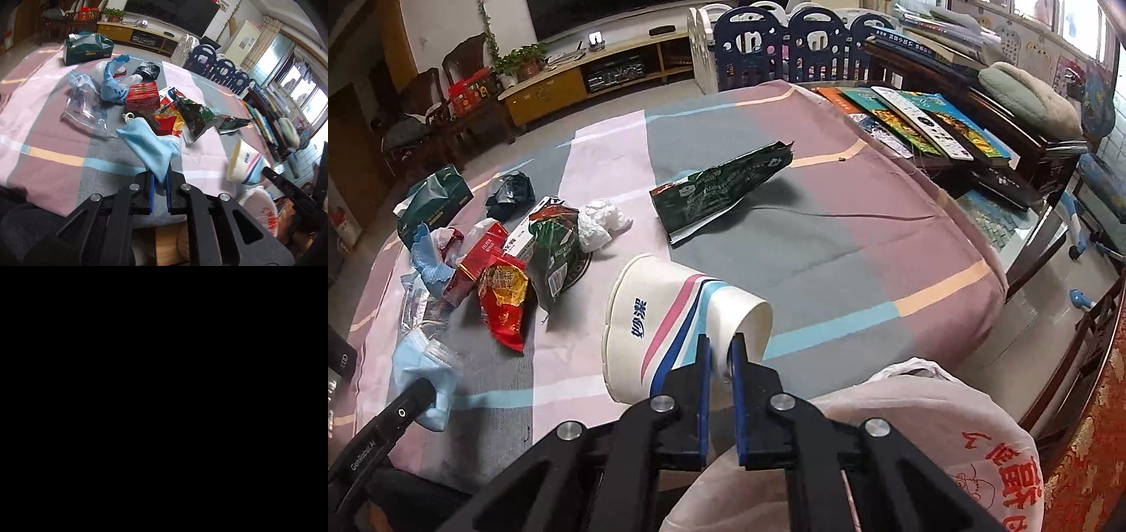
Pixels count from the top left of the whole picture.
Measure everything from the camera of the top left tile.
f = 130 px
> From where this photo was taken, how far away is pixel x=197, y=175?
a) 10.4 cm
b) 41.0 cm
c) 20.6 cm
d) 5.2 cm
c) 20.6 cm
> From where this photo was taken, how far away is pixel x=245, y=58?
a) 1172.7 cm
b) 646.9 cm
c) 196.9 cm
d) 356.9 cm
c) 196.9 cm
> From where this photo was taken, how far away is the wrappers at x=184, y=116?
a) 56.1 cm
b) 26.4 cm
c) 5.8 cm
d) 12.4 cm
b) 26.4 cm
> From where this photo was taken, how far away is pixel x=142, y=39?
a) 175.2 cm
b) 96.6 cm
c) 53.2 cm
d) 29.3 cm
a) 175.2 cm
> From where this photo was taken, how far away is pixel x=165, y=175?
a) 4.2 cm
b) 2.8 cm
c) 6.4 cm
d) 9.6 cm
d) 9.6 cm
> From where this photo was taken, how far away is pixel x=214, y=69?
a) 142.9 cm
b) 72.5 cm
a) 142.9 cm
